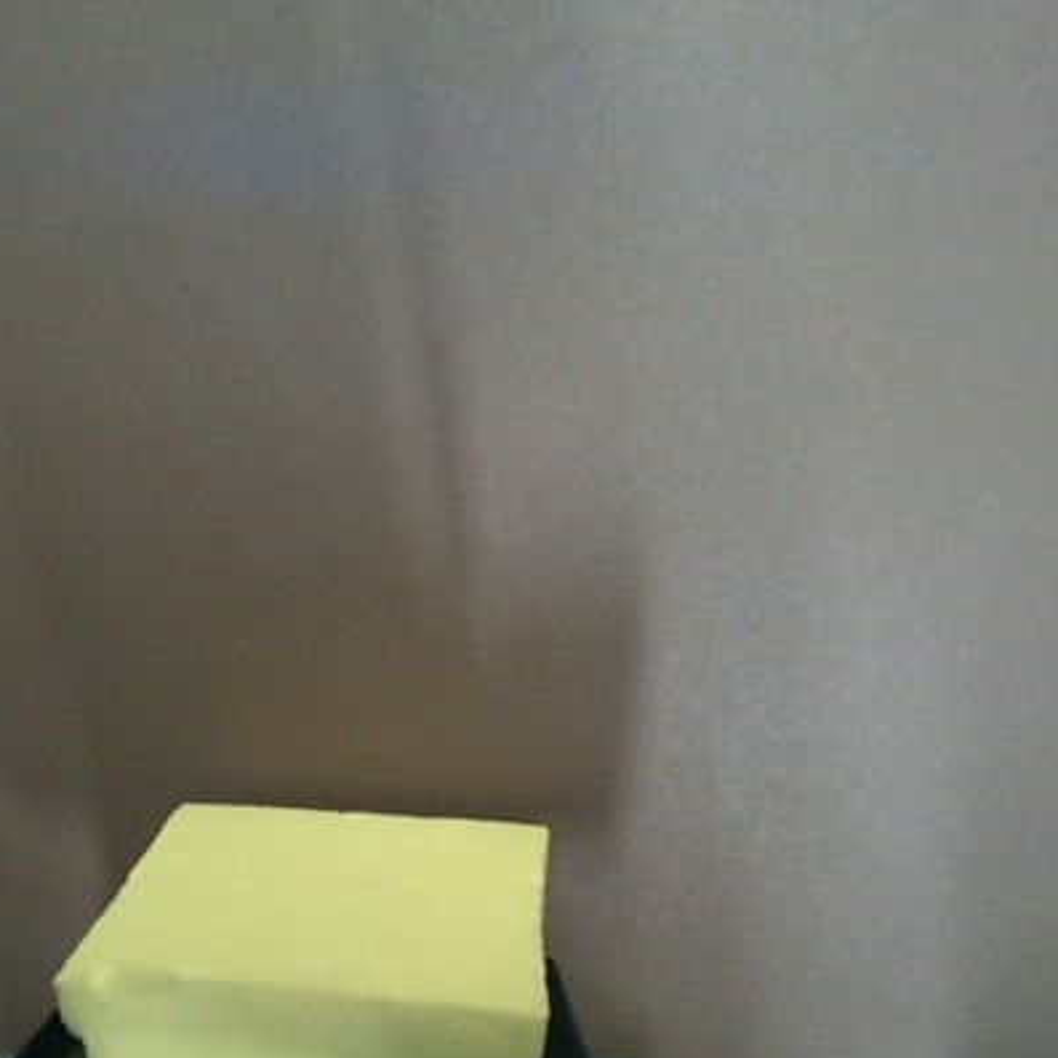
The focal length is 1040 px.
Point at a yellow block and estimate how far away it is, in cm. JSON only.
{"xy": [307, 992], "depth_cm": 12.5}
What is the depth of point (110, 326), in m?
0.169
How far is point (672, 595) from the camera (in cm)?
16.9
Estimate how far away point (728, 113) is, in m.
0.152
